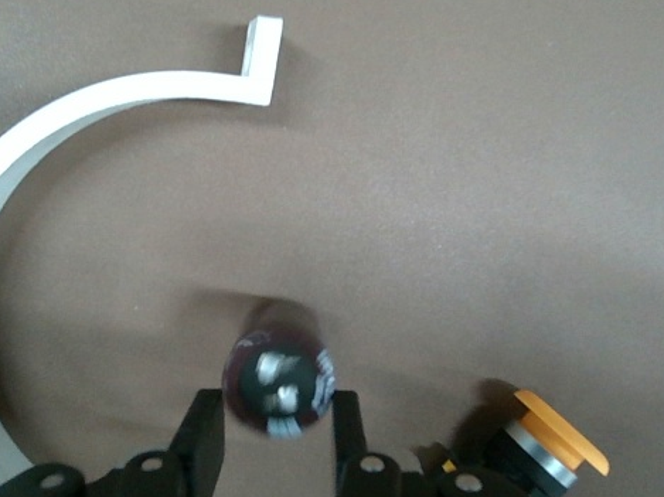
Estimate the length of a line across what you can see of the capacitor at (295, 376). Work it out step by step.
Actual size: about 3.0 cm
Opposite edges: (234, 344), (331, 396)
Apparent size = sqrt((331 - 234)^2 + (396 - 344)^2) = 110 px
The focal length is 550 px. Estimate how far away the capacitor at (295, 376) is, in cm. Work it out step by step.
Depth = focal length * actual size / apparent size = 550 * 3.0 / 110 = 15.0 cm
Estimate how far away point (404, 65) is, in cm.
19.1
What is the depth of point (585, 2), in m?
0.202
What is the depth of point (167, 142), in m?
0.178
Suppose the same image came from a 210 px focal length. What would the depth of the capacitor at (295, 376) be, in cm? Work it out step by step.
Depth = focal length * actual size / apparent size = 210 * 3.0 / 110 = 5.7 cm
